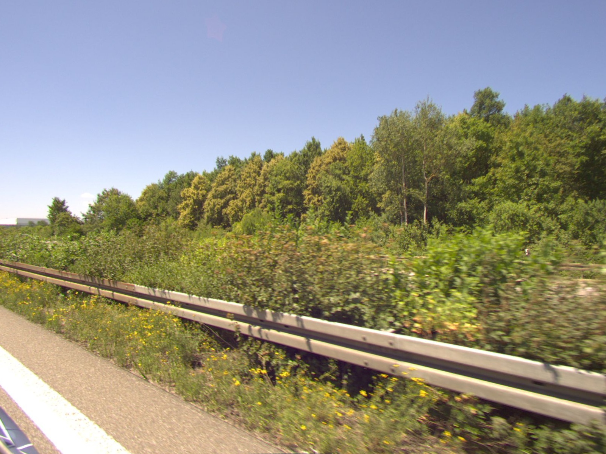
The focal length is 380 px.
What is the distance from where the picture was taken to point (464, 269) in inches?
124

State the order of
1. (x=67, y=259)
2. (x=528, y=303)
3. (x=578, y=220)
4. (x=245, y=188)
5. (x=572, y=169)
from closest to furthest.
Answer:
(x=528, y=303)
(x=67, y=259)
(x=578, y=220)
(x=572, y=169)
(x=245, y=188)

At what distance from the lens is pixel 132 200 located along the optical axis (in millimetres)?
67904

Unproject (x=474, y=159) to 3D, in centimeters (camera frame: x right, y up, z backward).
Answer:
(1725, 659, -3855)

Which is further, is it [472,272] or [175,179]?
[175,179]

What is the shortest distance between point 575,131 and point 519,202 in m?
14.6

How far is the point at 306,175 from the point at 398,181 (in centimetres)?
1840

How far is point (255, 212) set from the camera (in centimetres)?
4968

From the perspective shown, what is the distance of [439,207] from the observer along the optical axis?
1491 inches

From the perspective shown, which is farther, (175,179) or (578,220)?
(175,179)

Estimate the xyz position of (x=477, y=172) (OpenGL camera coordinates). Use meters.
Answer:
(16.33, 4.99, -35.90)

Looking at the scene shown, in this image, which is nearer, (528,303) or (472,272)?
(528,303)

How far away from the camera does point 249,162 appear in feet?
197

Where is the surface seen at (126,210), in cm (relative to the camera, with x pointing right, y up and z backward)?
(-3055, 280, -6458)

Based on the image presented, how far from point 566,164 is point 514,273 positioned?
3571 centimetres

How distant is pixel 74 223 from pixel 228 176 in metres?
34.5

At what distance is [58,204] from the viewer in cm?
7475

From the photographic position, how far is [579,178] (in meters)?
36.2

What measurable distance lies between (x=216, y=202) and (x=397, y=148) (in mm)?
35450

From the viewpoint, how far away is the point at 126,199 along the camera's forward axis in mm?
66132

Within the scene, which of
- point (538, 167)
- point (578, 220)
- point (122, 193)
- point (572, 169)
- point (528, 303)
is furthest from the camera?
point (122, 193)

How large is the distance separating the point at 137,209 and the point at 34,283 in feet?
202

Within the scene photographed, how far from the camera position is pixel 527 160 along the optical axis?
2514 centimetres
